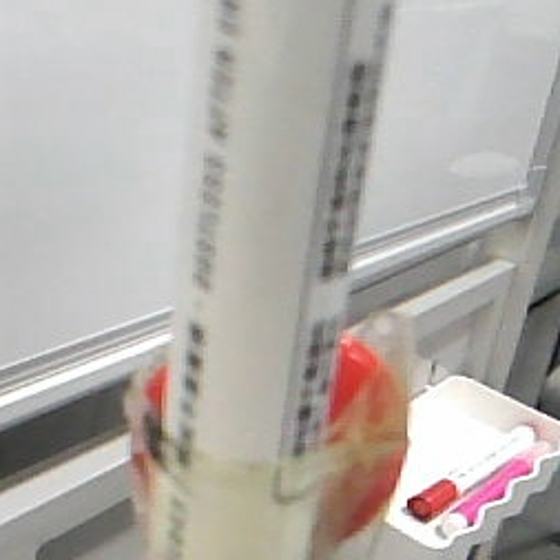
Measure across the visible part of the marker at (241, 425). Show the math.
Physical size ≈ 1.4 cm
Endpoints: (166, 417), (323, 434)
Size in pixels = sqrt((323 - 166)^2 + (434 - 417)^2) = 158 px
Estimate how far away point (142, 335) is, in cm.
39.9
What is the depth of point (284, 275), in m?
0.084
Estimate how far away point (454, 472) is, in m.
0.629
